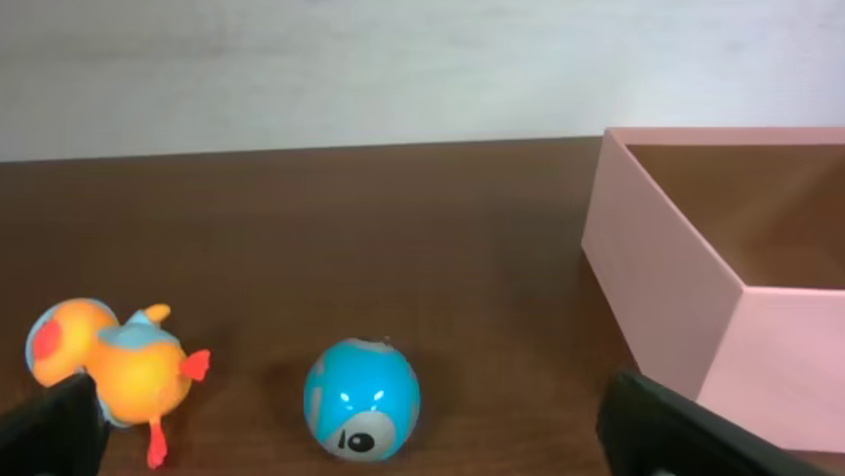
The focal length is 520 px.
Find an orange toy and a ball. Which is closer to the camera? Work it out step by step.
Orange toy: at (132, 357), depth ~ 27.3 cm
Ball: at (360, 383), depth ~ 24.4 cm
Depths: 24.4 < 27.3
Closer: ball
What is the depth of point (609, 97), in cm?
59.5
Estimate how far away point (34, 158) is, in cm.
63.0
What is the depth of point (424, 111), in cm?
60.3
